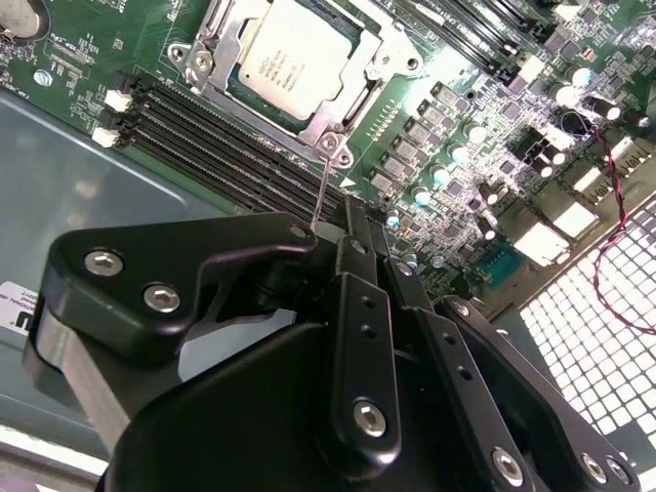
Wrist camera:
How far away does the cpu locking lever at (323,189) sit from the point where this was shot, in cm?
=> 21.8
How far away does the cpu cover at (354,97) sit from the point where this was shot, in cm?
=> 19.0
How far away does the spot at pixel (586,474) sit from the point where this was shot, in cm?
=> 7.4
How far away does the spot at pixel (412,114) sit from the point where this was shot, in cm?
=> 19.9
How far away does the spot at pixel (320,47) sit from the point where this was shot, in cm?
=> 17.8
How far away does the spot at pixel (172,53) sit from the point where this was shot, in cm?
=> 18.9
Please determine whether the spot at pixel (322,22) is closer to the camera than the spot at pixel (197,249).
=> no
